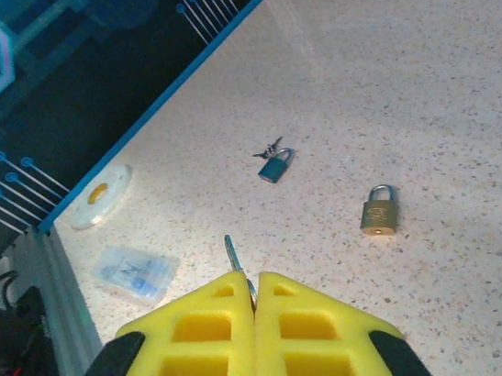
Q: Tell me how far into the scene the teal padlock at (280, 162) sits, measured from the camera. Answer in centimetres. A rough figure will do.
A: ~37 centimetres.
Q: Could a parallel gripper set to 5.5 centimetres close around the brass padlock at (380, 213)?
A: Yes.
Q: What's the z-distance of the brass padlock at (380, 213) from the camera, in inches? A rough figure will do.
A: ~11 inches.
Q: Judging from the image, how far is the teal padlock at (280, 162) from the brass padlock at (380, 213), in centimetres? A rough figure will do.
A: ~13 centimetres.
